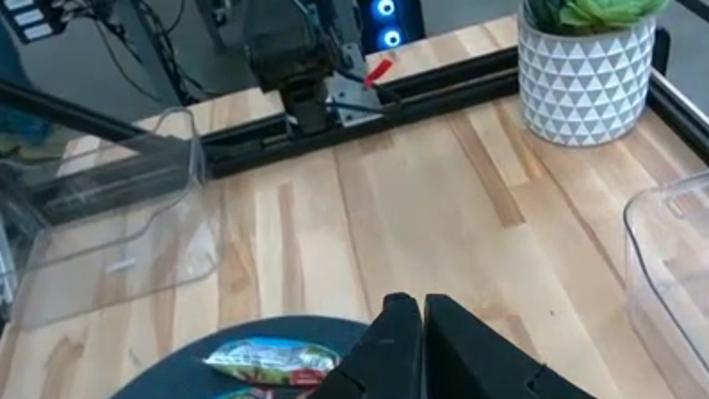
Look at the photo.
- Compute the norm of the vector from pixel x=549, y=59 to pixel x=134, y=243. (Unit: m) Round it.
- My estimate is 0.43 metres.
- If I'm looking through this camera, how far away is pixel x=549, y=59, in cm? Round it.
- About 56 centimetres from the camera.
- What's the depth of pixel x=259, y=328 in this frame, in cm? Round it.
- Depth: 52 centimetres.
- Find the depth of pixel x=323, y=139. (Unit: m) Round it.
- Its depth is about 0.70 metres.
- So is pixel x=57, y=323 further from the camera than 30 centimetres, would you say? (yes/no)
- yes
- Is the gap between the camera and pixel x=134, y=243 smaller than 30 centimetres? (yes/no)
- no
